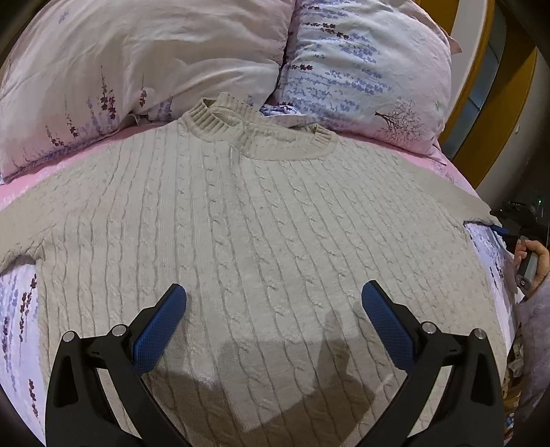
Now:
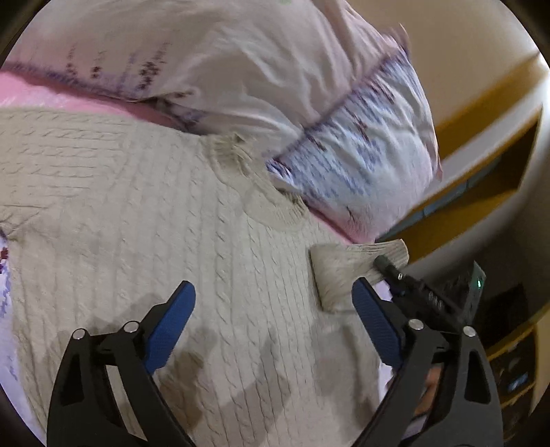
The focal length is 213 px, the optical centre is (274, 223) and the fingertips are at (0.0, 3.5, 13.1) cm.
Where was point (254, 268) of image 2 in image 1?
[266, 202]
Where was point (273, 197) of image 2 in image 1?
[283, 135]
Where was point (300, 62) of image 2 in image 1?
[210, 13]
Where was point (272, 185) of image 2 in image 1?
[279, 125]
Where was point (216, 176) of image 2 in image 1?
[202, 141]
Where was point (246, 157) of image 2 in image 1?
[224, 110]
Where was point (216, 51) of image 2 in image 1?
[136, 55]
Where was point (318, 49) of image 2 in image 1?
out of view
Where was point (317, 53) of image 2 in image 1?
out of view
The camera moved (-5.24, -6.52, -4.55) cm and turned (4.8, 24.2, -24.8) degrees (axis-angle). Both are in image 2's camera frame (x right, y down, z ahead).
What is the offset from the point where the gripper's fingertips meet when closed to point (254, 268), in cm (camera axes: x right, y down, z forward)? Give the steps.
Match in image 1: (266, 202)
Lens distortion: small
With the camera's turn undone = (266, 202) rotated by (-4.8, -24.2, 24.8) degrees = (179, 196)
Parallax in x = 179 − 254 = -75 px
Pixels from centre = 179 − 274 = -95 px
Depth = (focal length × move right − pixels from centre × move ahead) ÷ parallax = (213 × (-5.24) − (-95) × (-4.55)) ÷ (-75) = (-1116.12 − 432.25) ÷ (-75) = -1548.37 ÷ (-75) = 20.6 cm
Right of the camera = (x − centre x) × depth ÷ focal length = (254 − 274) × 20.6 ÷ 213 = -1.9 cm
Down from the camera = (y − centre y) × depth ÷ focal length = (268 − 223) × 20.6 ÷ 213 = 4.4 cm
From the fingertips = (right, down, depth) − fingertips = (-1.9, 4.4, 20.6) − (0.0, 3.5, 13.1) = (-1.9, 0.9, 7.5) cm
Between the fingers? no
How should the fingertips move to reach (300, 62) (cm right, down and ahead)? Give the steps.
Match in image 1: (210, 13)
Lens distortion: too large to triangulate
Depth by eye ≈ 18.5 cm
Right of the camera ≈ 2.9 cm
Down from the camera ≈ -17.9 cm
From the fingertips = (right, down, depth) − fingertips = (2.9, -17.9, 18.5) − (0.0, 3.5, 13.1) = (2.9, -21.4, 5.4) cm
Between the fingers? no
